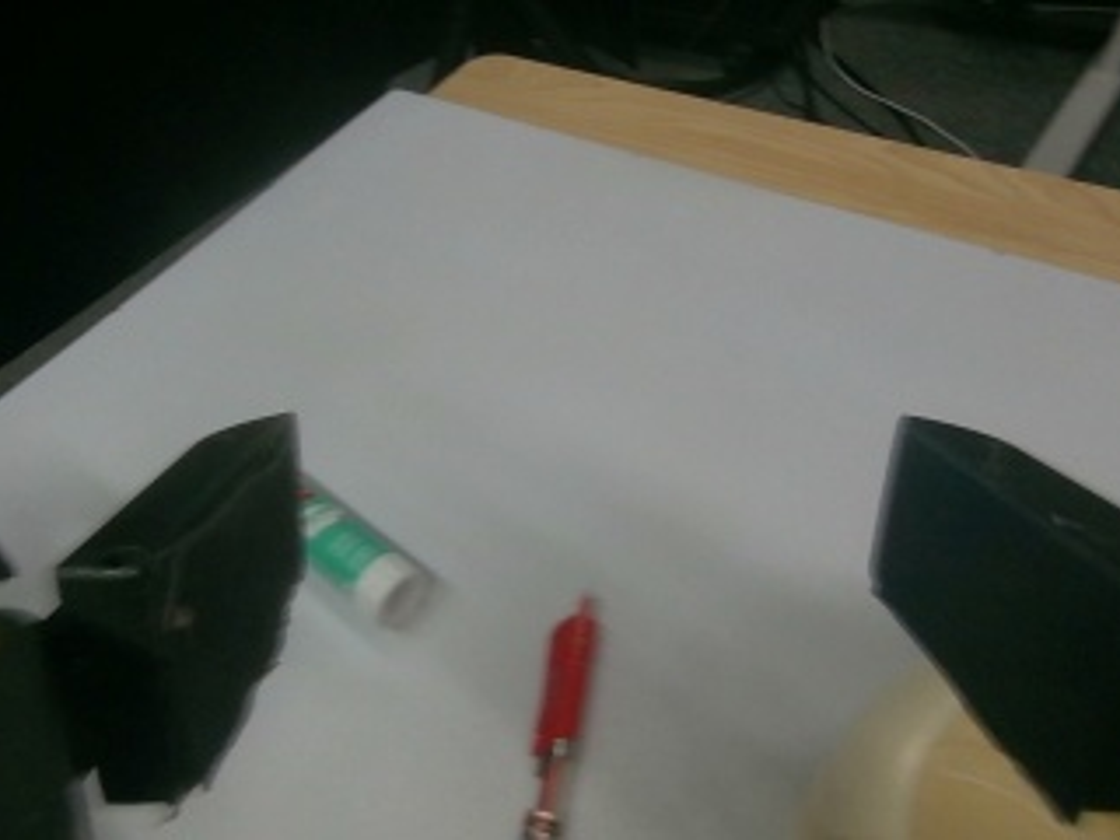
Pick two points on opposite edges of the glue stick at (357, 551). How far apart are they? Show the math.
Physical span ~ 2.5 cm
Endpoints: (331, 585), (372, 532)
Span in pixels = sqrt((372 - 331)**2 + (585 - 532)**2) = 67 px
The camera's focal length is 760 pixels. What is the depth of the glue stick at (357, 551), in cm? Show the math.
Distance from the camera = focal length * physical span / span in pixels = 760 * 2.5 / 67 = 28.4 cm
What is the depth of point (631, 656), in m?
0.272
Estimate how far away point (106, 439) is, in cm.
37.8
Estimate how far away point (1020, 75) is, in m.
1.443
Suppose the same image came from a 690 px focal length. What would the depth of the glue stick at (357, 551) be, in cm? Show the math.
Distance from the camera = focal length * physical span / span in pixels = 690 * 2.5 / 67 = 25.7 cm
